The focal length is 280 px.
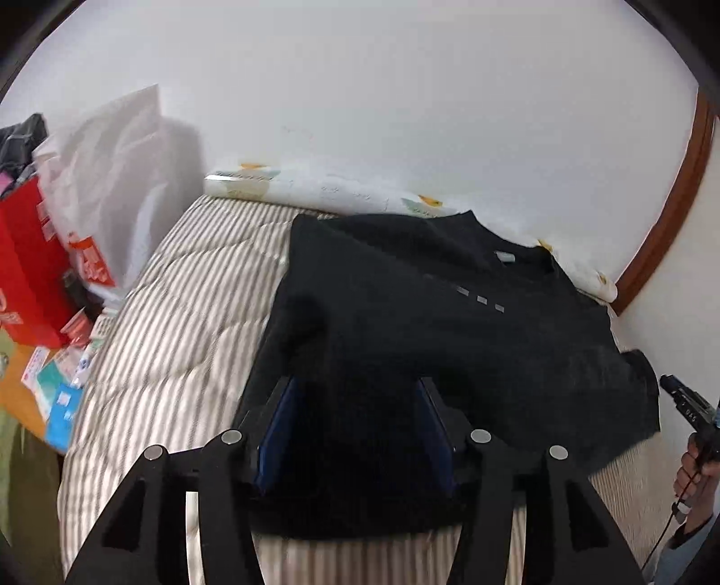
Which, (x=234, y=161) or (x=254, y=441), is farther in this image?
(x=234, y=161)

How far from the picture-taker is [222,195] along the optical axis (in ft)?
1.026

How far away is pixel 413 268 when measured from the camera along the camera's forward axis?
10.54 inches

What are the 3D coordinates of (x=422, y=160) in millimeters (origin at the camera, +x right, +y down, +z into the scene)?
(96, -212, 342)

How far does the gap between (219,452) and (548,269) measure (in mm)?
480

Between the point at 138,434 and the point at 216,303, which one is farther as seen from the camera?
the point at 216,303

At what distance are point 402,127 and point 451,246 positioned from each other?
17.6 cm

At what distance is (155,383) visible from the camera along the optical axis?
0.500 ft

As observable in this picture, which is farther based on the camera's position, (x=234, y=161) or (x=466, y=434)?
(x=234, y=161)

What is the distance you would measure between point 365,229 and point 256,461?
258 mm

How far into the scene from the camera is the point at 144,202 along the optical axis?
0.264m

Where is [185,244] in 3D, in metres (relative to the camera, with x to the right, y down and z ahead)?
(-0.180, -0.070, 0.248)

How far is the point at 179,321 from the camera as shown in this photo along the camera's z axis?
190mm

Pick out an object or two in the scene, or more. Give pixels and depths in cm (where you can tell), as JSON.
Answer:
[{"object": "striped mattress", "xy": [179, 324], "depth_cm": 18.9}, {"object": "white plastic bag", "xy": [112, 180]}, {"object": "red bag", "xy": [26, 270]}, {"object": "black sweatshirt", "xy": [428, 324], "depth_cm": 21.6}]

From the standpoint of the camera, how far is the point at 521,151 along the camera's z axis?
31.8cm

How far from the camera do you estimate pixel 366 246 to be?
25.6 centimetres

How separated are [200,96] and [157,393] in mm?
366

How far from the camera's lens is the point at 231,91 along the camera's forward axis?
0.249 metres
